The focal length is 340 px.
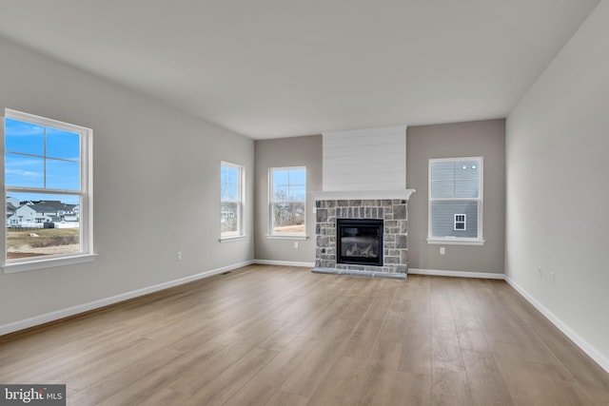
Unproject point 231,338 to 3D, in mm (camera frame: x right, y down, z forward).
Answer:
(-669, 1241, 3117)

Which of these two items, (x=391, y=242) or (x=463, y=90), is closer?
(x=463, y=90)

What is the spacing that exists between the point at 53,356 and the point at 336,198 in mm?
4962

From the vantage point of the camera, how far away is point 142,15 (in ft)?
8.98

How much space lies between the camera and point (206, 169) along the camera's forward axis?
5898mm

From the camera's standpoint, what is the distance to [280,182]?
24.2 ft

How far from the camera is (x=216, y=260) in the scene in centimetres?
617

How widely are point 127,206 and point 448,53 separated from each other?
4154mm

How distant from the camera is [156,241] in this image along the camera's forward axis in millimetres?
4840

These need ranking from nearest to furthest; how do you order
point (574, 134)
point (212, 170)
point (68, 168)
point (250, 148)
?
point (574, 134)
point (68, 168)
point (212, 170)
point (250, 148)

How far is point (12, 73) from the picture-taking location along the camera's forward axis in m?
3.19

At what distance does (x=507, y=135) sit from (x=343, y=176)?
2889mm

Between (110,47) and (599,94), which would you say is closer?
(599,94)

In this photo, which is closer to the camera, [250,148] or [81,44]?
[81,44]

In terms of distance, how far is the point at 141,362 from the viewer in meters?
2.59

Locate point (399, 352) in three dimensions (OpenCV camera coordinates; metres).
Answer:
(0.78, 1.24, 2.81)

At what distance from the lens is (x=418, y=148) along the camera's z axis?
6.27 m

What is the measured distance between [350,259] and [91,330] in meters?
4.49

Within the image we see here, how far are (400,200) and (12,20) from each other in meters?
5.62

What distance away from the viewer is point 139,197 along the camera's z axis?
4566 millimetres

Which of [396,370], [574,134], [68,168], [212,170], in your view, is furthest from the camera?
[212,170]

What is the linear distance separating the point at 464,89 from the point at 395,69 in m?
1.23

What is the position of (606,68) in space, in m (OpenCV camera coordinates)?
(2.24, -0.99, 2.52)
